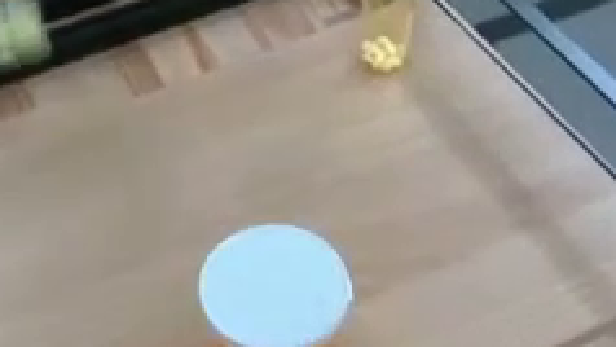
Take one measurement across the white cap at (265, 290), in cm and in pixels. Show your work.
True span: about 4.4 cm
Edges: (200, 290), (350, 290)
Span in pixels = 350 - 200 = 150 px
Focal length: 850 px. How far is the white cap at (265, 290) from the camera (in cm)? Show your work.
Distance = focal length * true span / span in pixels = 850 * 4.4 / 150 = 24.9 cm
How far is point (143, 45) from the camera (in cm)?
64.1
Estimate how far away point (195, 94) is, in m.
0.40
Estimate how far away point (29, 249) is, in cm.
35.1
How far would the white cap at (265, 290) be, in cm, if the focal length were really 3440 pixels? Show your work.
Distance = focal length * true span / span in pixels = 3440 * 4.4 / 150 = 100.9 cm
